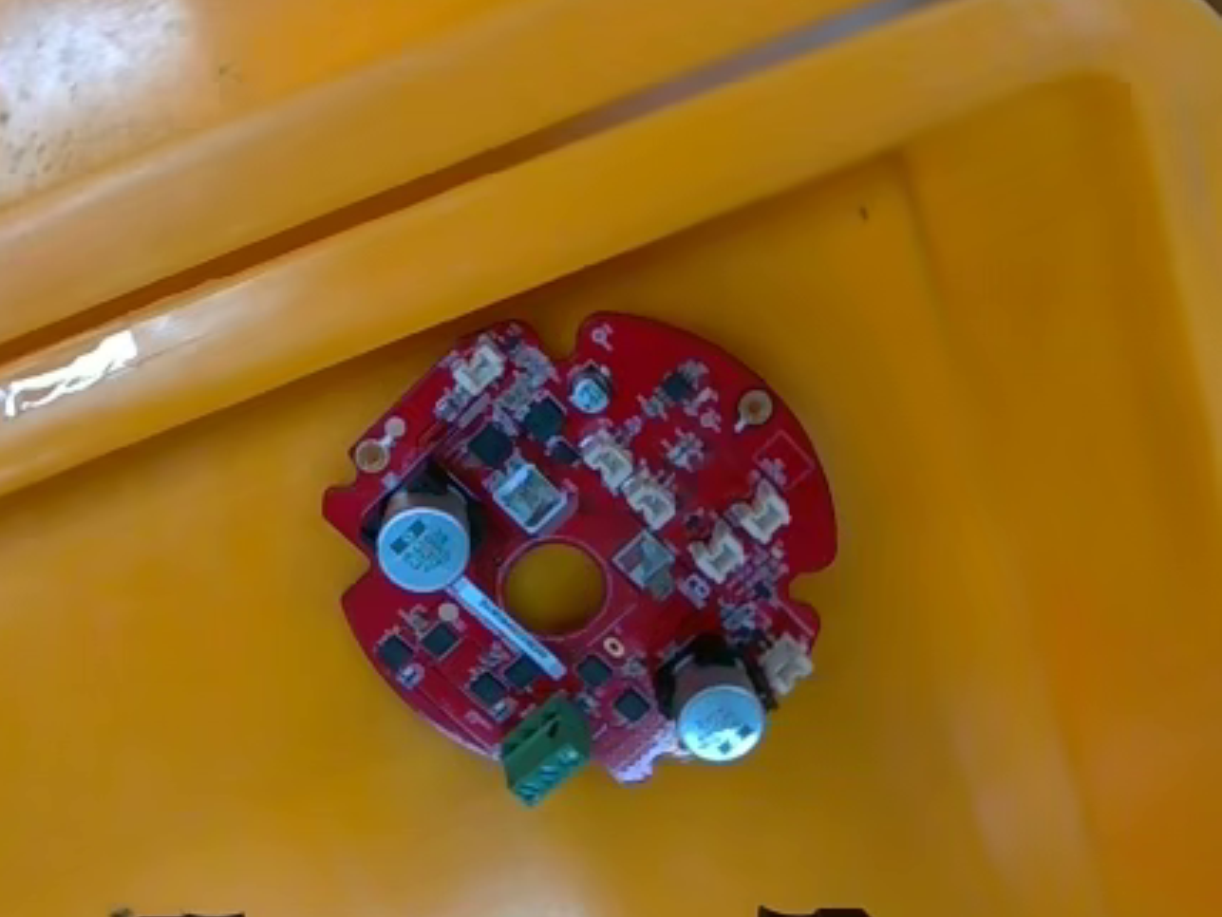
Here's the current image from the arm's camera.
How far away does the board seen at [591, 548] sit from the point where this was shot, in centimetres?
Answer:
About 20.7cm.
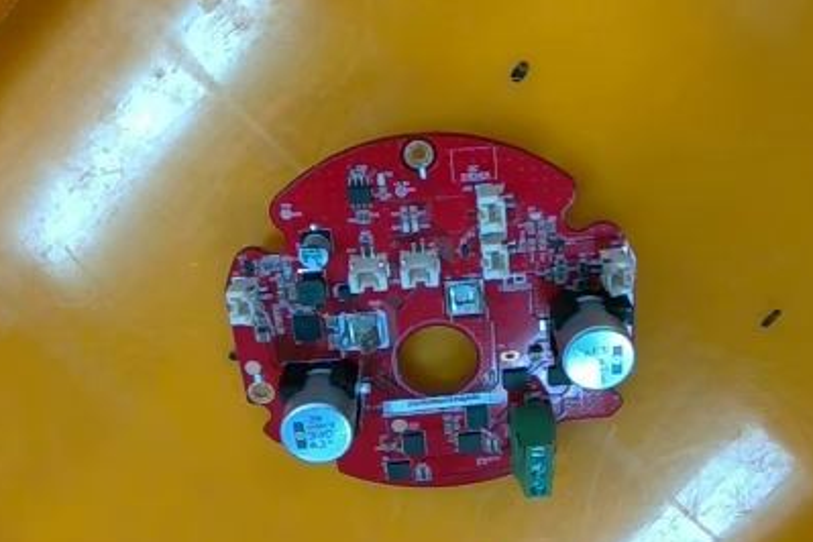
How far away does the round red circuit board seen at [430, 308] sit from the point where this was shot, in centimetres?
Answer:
About 18.0cm.
